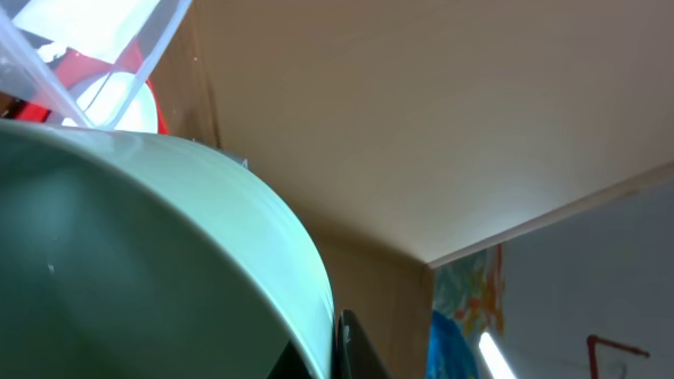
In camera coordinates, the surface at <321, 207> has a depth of 1.02 metres.
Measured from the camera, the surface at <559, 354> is 2.19 metres away.
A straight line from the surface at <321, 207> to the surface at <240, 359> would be 0.89 metres long.
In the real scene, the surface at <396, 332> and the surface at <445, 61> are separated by 0.79 metres, point to point.
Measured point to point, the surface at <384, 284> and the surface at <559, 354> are 1.77 metres apart.
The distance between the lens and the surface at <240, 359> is 0.13 metres.
